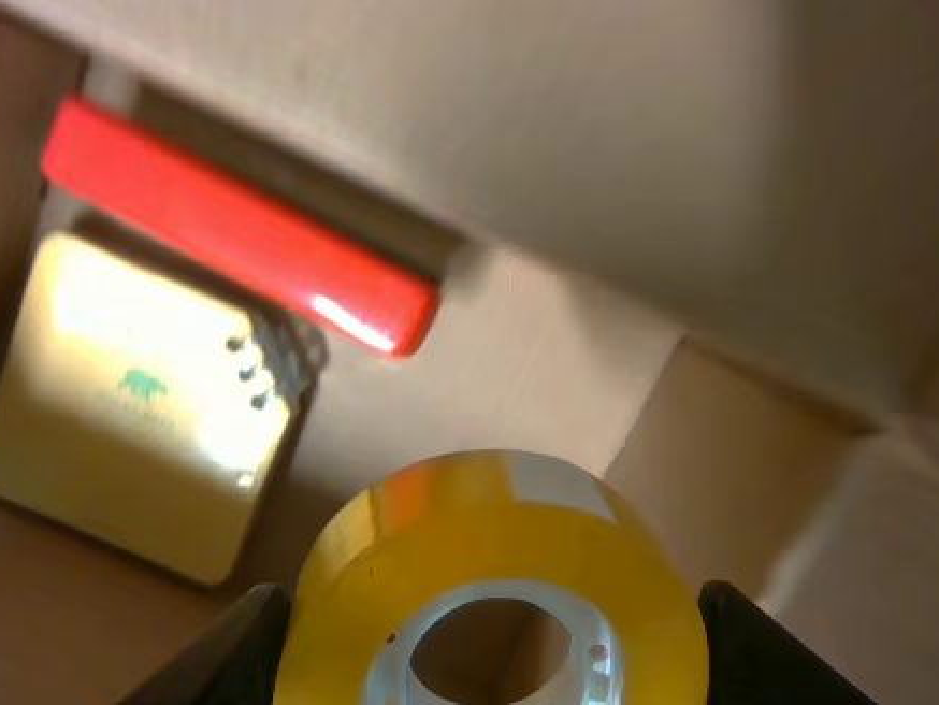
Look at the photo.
the yellow notebook width, estimated - 7.8 centimeters
farther from camera (the yellow tape roll vs the yellow notebook) - The yellow notebook
